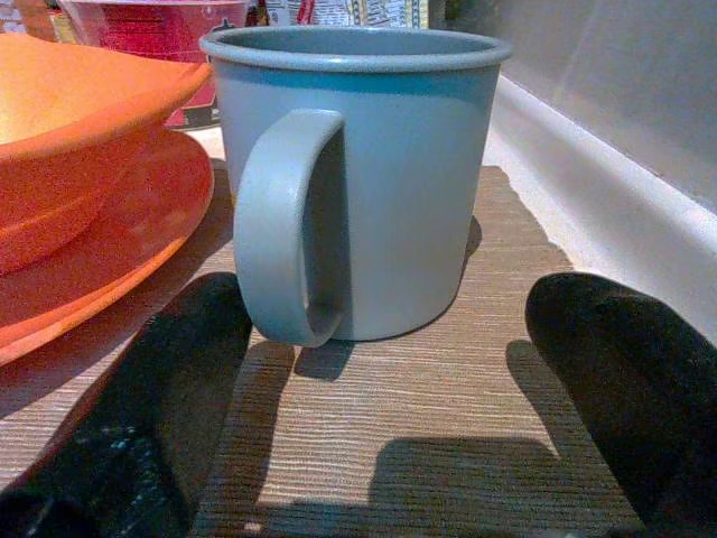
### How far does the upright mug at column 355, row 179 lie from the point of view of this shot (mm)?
Close to 97 mm.

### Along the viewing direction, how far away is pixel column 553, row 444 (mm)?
106 mm or so.

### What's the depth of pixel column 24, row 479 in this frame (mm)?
Close to 51 mm.

